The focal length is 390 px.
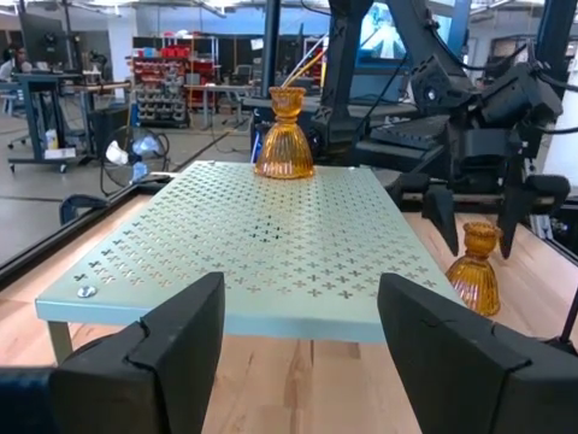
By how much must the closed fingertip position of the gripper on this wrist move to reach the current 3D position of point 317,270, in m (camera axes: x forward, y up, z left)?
(0.115, -0.011, -0.012)

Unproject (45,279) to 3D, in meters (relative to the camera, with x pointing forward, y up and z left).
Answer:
(0.432, -0.072, 0.282)

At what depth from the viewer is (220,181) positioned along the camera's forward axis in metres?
0.379

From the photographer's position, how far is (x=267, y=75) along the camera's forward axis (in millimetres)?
1063

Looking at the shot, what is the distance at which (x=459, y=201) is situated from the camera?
70.0cm

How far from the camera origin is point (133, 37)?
379.5 cm

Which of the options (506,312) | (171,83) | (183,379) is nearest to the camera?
(183,379)

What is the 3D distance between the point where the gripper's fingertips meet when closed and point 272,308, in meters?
0.084

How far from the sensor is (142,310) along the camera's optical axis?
0.183m

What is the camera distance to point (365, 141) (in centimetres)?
91.2

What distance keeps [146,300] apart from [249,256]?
0.070 m

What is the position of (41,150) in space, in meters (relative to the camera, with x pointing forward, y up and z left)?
(2.756, 0.494, 1.824)

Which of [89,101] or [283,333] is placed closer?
[283,333]

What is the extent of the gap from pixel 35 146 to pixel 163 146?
101.6 cm

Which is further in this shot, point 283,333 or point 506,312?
point 506,312

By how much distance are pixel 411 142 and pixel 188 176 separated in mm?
611

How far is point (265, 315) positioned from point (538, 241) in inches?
21.98

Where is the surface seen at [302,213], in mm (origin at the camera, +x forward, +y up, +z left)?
(309, 2, -10)

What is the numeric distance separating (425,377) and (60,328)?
0.601 feet

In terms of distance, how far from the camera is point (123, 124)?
282.8 centimetres

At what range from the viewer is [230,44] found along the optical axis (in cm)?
390.6

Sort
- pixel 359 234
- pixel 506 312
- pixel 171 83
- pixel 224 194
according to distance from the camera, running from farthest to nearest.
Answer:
1. pixel 171 83
2. pixel 506 312
3. pixel 224 194
4. pixel 359 234

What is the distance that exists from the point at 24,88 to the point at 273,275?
3.126 m

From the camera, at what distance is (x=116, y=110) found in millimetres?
2736

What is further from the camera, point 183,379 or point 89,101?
point 89,101

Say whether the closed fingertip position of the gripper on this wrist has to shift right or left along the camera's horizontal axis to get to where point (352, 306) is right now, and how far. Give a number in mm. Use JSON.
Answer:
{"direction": "right", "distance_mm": 27}

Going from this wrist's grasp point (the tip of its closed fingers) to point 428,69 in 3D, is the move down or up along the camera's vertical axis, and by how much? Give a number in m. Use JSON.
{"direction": "up", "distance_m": 0.210}
